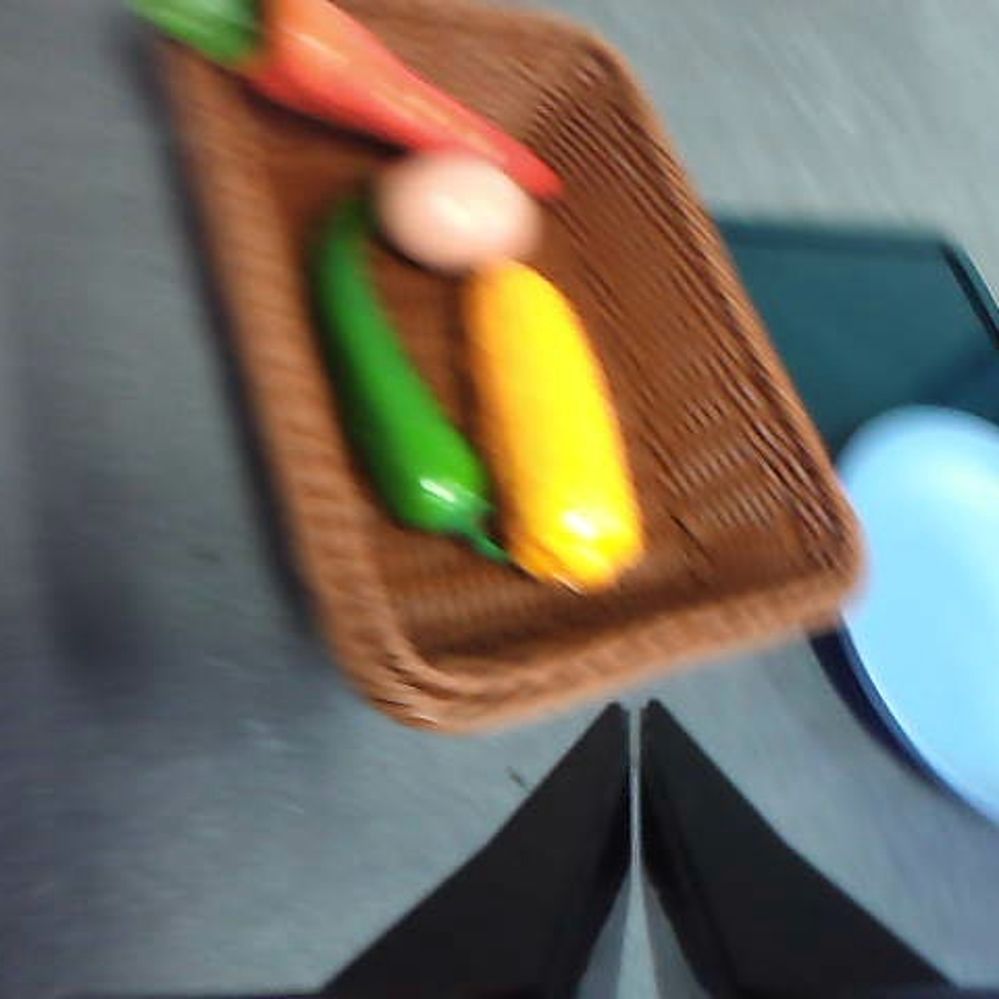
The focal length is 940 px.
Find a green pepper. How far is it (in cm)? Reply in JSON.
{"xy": [392, 396], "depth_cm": 31.1}
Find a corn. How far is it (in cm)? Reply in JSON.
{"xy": [552, 421], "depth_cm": 31.8}
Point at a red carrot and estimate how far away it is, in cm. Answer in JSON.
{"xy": [379, 80], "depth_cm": 35.0}
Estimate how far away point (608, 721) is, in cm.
11.4
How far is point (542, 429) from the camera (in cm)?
31.6
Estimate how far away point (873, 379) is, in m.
0.498
